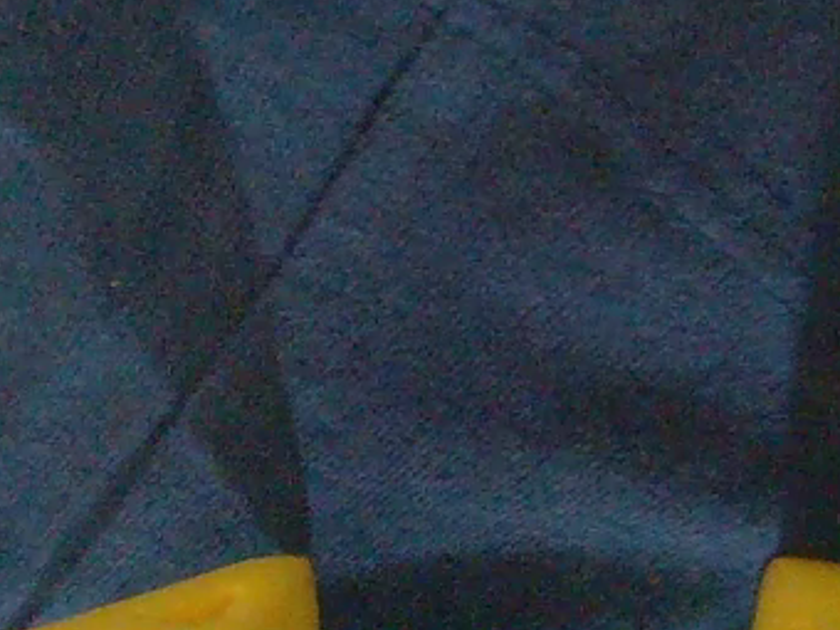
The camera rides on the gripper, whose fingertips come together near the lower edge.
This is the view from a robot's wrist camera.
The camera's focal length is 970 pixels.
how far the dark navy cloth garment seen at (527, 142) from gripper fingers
4.5 centimetres
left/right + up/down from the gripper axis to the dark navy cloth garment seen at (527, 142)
left: 0.2 centimetres / up: 4.4 centimetres
